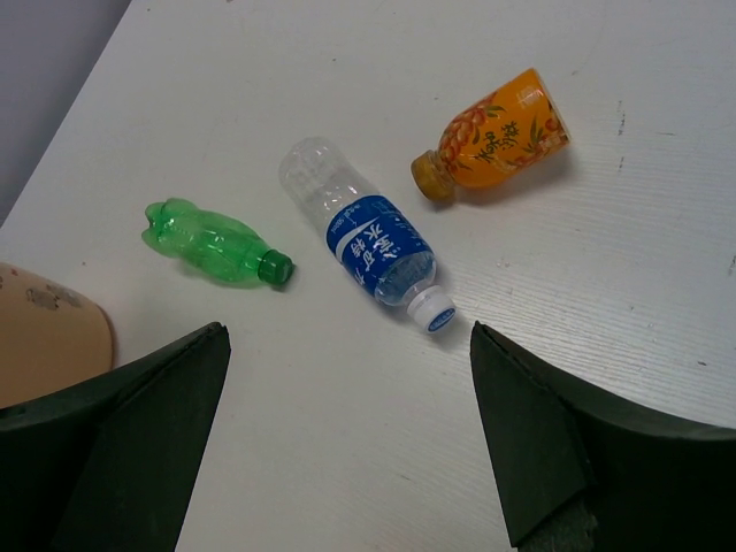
need width of the green bottle
In mm, please. Roughly is fine. Answer: It measures about 58 mm.
How far does the green bottle lie from the point of view of this shot, in mm? Roughly is fine. Answer: 426 mm from the camera.
